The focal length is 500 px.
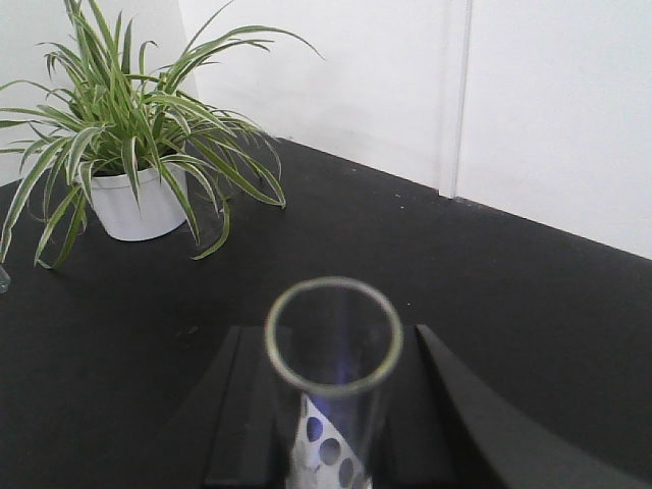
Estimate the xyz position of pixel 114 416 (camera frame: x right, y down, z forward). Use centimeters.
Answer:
(-22.5, 20.1, 54.4)

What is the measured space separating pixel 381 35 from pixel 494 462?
2.744 ft

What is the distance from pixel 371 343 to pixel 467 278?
24.83 inches

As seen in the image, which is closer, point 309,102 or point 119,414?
point 119,414

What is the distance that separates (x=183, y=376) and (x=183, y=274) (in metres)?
0.19

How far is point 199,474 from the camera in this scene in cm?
7.3

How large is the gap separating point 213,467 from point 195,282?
2.199ft

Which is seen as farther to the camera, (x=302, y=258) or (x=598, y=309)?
(x=302, y=258)

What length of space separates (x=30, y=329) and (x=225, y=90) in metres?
0.72

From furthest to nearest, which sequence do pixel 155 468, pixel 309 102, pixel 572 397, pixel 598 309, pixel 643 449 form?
pixel 309 102, pixel 598 309, pixel 572 397, pixel 643 449, pixel 155 468

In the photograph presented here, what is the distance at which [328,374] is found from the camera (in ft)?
0.30

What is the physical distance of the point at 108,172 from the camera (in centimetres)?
73.4

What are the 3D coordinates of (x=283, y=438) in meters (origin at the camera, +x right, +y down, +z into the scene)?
(-0.007, 0.037, 0.088)

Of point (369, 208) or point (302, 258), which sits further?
point (369, 208)

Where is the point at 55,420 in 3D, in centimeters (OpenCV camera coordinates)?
(-28.9, 20.6, 54.4)

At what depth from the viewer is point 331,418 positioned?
81 millimetres

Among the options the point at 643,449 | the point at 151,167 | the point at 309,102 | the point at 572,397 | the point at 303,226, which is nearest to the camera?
the point at 643,449

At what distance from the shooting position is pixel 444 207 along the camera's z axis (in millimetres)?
843

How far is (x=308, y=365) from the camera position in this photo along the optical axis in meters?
0.09

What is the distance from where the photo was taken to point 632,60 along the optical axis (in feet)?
1.98

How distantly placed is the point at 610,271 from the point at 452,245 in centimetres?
20.9

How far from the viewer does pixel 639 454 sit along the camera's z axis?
473 mm

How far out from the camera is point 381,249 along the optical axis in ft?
2.50
